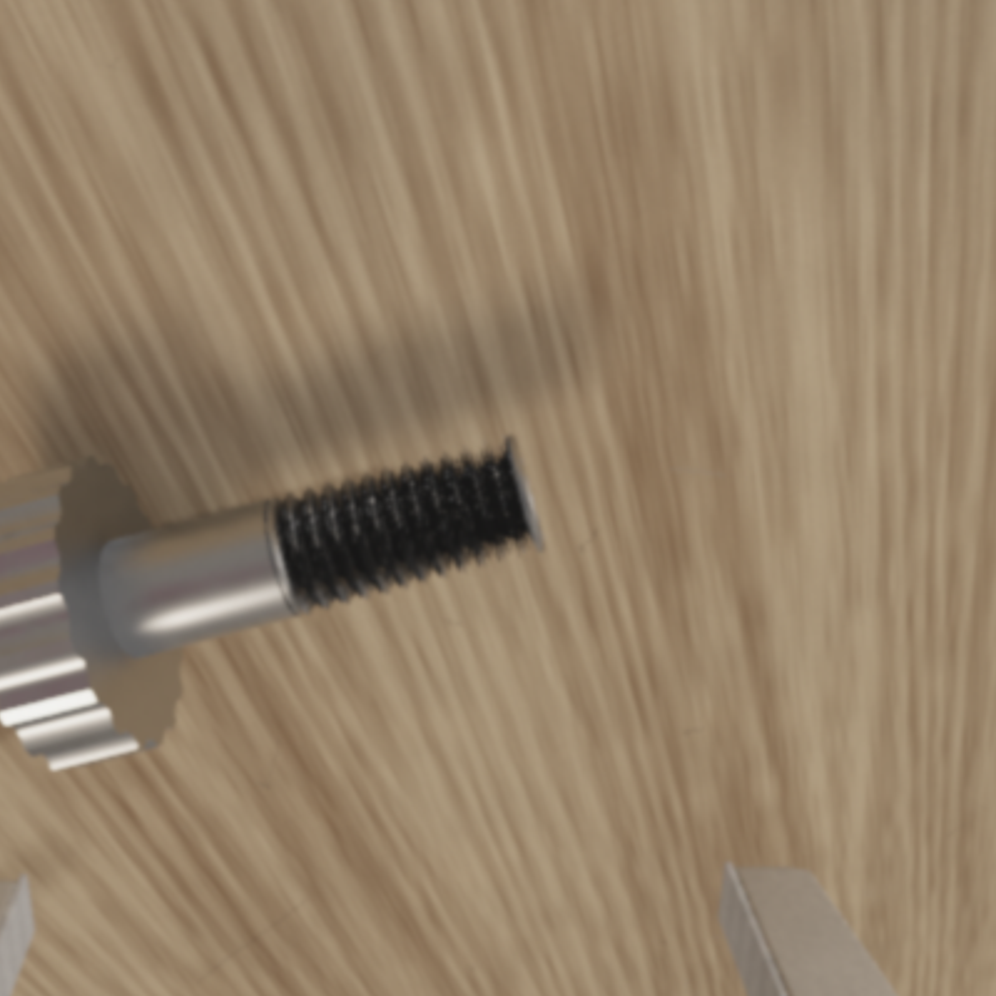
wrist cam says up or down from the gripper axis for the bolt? Up
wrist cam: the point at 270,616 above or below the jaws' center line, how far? Up: 0.5 centimetres
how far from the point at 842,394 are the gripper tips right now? 9.9 centimetres
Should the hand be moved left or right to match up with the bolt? Left
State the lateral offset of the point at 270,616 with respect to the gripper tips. Left: 1.3 centimetres
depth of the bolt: 13.9 centimetres
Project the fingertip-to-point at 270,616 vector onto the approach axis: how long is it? 4.3 centimetres
